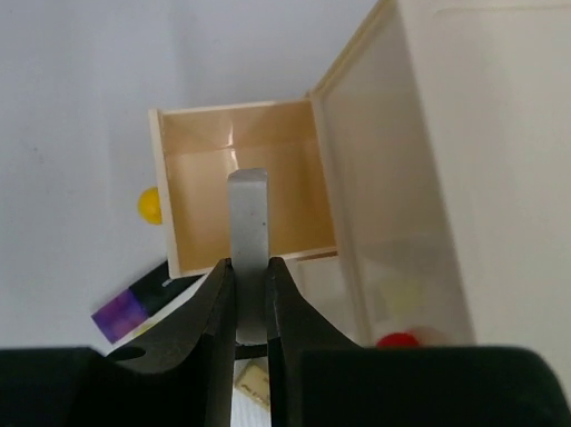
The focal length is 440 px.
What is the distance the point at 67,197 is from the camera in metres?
0.318

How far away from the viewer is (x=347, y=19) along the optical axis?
1.306 feet

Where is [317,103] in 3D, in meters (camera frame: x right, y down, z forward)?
(0.014, -0.049, 0.198)

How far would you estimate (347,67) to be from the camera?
0.167 meters

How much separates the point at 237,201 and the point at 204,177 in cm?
13.9

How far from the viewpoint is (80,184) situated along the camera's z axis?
1.056ft

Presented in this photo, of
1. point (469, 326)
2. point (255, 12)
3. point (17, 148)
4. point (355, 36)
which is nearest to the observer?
point (469, 326)

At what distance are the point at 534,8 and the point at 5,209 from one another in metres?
0.332

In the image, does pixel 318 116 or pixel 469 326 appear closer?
pixel 469 326

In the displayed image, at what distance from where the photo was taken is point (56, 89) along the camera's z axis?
1.071 feet

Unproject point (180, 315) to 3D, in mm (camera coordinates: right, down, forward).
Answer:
(-23, 22, 95)

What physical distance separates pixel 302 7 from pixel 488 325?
1.134ft

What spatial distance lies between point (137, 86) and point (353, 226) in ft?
0.787

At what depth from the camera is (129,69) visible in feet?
1.125

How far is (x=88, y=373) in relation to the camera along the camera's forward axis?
0.035 meters

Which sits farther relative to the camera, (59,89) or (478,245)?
(59,89)

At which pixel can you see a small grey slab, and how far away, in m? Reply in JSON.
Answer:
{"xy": [248, 214], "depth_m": 0.130}

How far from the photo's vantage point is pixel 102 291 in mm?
315
